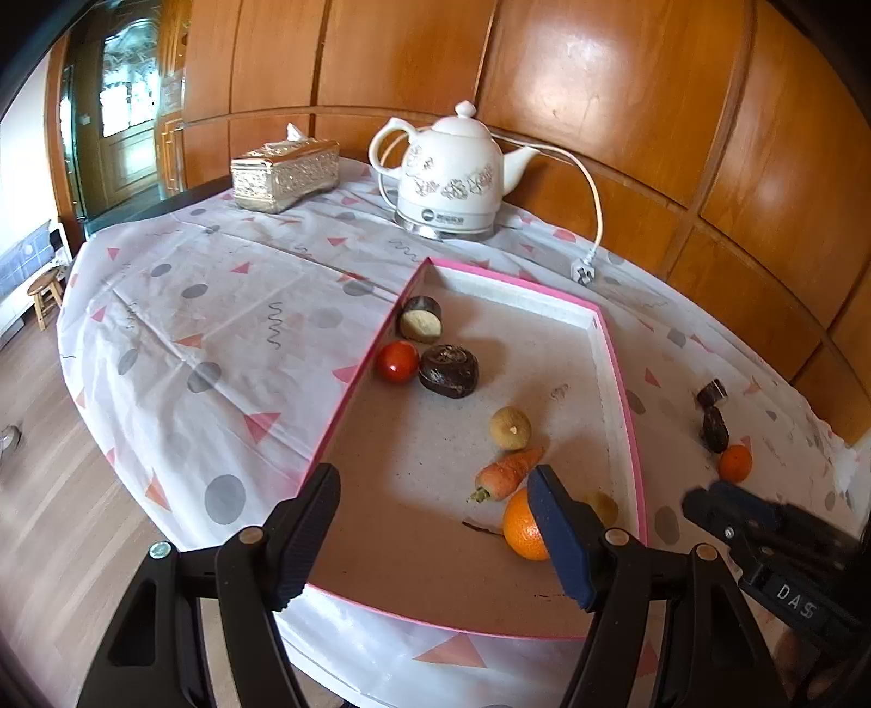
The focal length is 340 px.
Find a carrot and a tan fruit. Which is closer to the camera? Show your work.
Carrot: pixel (507, 472), depth ≈ 17.6 cm
Tan fruit: pixel (510, 429), depth ≈ 19.8 cm
Compare the depths: 17.6 < 19.8
Closer: carrot
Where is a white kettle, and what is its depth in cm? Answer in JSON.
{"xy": [449, 175], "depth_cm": 36.2}
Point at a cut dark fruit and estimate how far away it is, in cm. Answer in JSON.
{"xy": [421, 319], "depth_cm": 25.3}
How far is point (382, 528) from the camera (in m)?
0.164
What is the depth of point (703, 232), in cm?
36.0
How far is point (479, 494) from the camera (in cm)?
17.6
